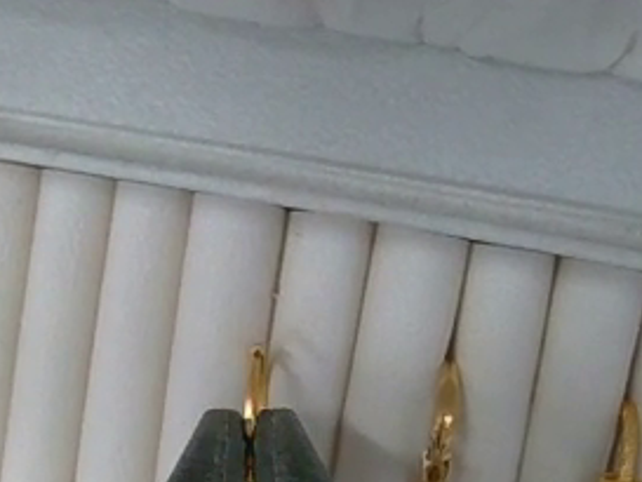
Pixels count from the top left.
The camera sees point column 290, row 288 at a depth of 159 millimetres.
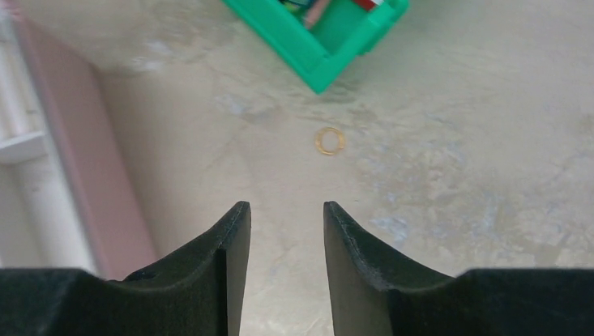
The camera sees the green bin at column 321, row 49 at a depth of 235 millimetres.
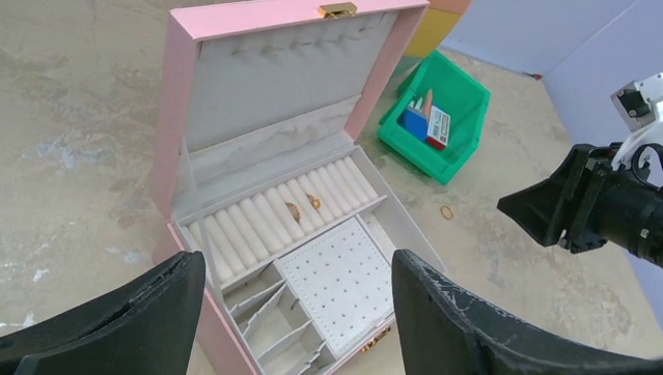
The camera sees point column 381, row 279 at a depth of 428 millimetres.
